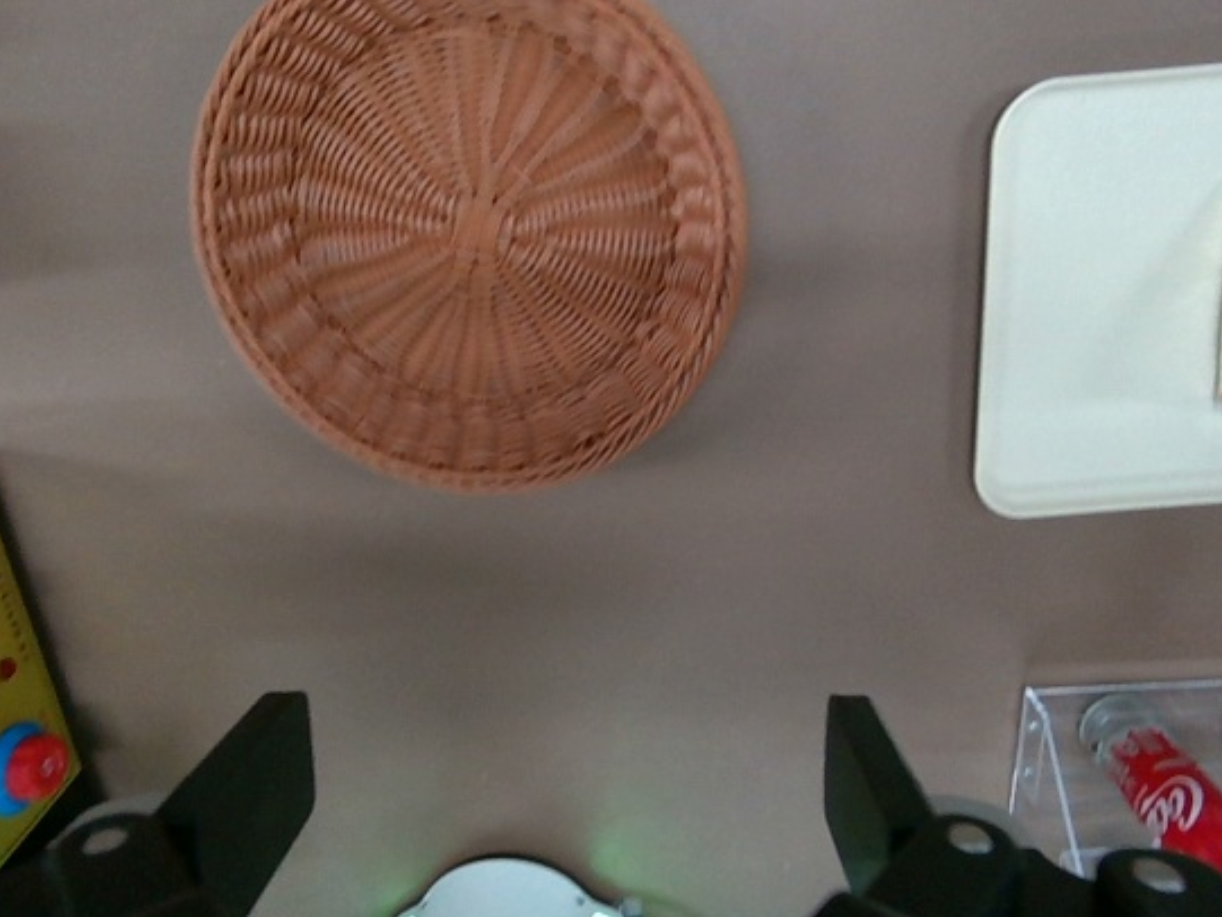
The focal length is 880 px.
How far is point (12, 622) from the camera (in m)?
0.584
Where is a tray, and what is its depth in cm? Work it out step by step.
Position in the image: (1087, 303)
Edge pixels: (1165, 71), (1165, 507)
Span in pixels = 507 - 71 = 436 px
True span ≈ 26.9 cm
Depth = focal length × true span / span in pixels = 880 × 26.9 / 436 = 54.3 cm
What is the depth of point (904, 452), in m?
0.561
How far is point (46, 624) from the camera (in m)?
0.619
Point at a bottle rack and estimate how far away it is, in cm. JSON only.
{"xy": [1186, 778], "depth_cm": 54.0}
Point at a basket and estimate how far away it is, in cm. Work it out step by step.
Position in the image: (470, 208)
Edge pixels: (193, 208), (746, 208)
Span in pixels = 746 - 193 = 553 px
True span ≈ 28.9 cm
Depth = focal length × true span / span in pixels = 880 × 28.9 / 553 = 46.0 cm
